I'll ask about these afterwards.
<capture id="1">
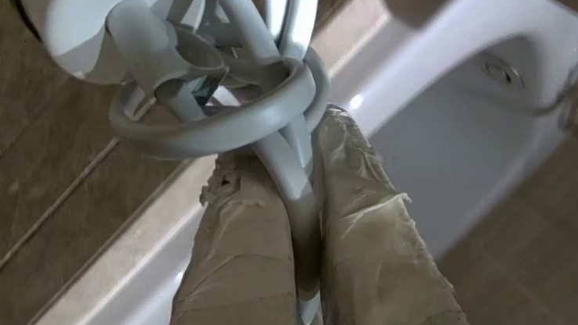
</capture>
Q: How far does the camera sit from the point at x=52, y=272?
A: 35.6 centimetres
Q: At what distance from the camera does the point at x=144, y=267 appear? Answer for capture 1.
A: 36.7 centimetres
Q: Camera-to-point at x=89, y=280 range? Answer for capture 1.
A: 35.0 centimetres
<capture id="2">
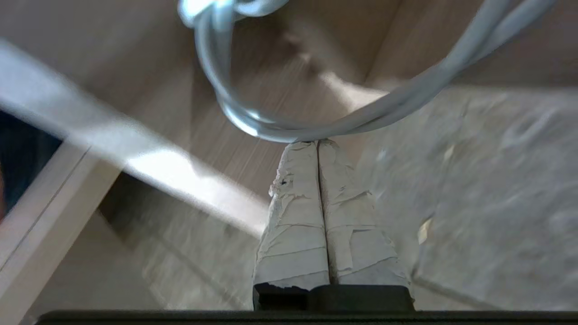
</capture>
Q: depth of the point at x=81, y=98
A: 9.5 centimetres
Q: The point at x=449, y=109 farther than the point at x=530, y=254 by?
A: 9.0 centimetres
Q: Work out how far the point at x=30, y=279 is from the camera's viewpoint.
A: 44.4 centimetres
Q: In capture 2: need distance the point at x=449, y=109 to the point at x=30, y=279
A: 61.9 centimetres
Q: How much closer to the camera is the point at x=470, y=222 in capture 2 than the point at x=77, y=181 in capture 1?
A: 17.8 centimetres
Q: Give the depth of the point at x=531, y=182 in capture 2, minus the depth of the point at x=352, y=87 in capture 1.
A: -17.8 centimetres
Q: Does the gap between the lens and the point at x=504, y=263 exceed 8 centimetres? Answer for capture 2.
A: yes
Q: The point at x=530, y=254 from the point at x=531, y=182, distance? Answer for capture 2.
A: 4.7 centimetres
